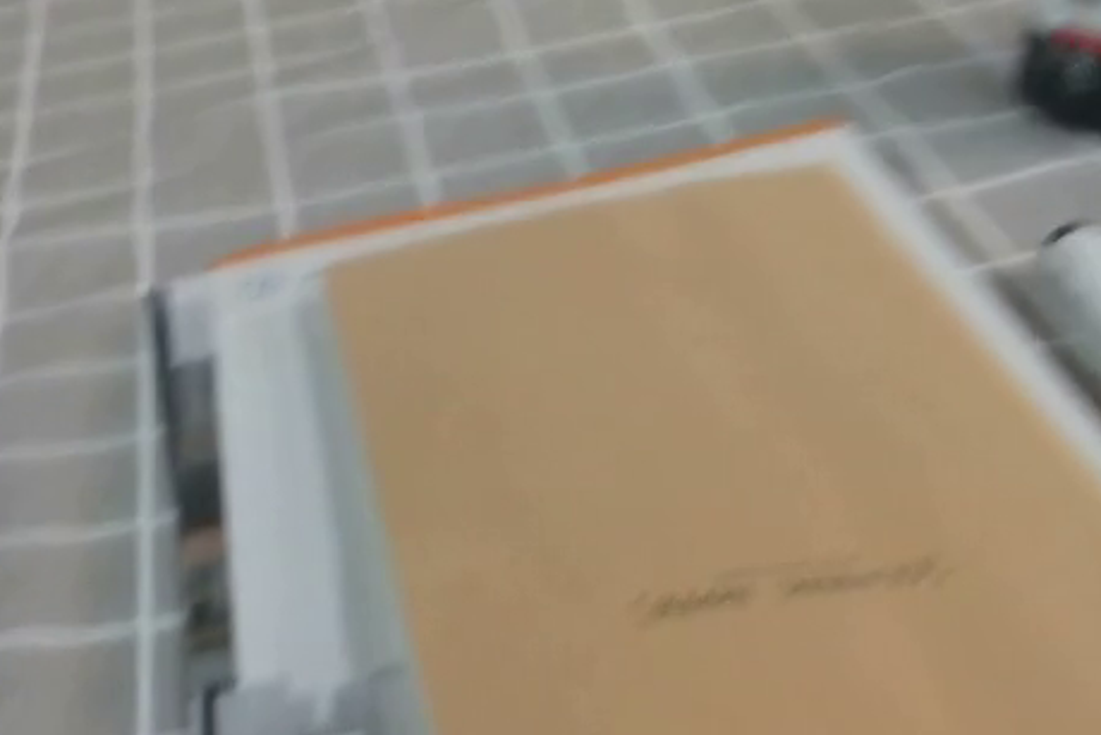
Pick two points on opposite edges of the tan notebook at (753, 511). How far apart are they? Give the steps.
Actual size ~ 14.0 cm
Edges: (399, 586), (1067, 445)
Size in pixels = sqrt((1067 - 399)**2 + (586 - 445)**2) = 683 px
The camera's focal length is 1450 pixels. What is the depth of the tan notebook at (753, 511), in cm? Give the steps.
Depth = focal length * actual size / size in pixels = 1450 * 14.0 / 683 = 29.7 cm
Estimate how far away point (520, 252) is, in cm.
39.1
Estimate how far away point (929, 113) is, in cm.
47.8
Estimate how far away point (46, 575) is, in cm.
37.8
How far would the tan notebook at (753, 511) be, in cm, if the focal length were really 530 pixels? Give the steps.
Depth = focal length * actual size / size in pixels = 530 * 14.0 / 683 = 10.9 cm
